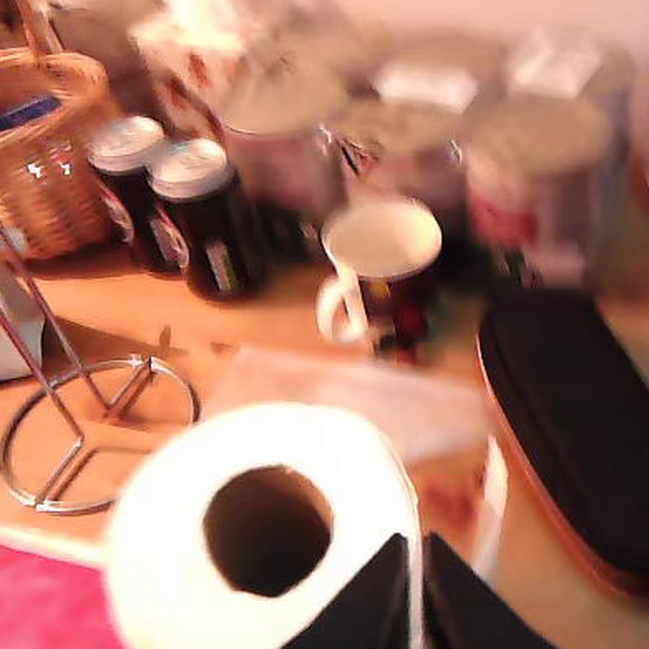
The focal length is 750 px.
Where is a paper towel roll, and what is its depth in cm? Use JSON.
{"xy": [246, 523], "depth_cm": 24.6}
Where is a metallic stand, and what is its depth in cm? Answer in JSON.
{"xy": [146, 369], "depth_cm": 57.4}
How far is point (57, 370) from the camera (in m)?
0.58
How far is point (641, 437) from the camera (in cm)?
43.9
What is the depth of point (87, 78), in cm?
65.2
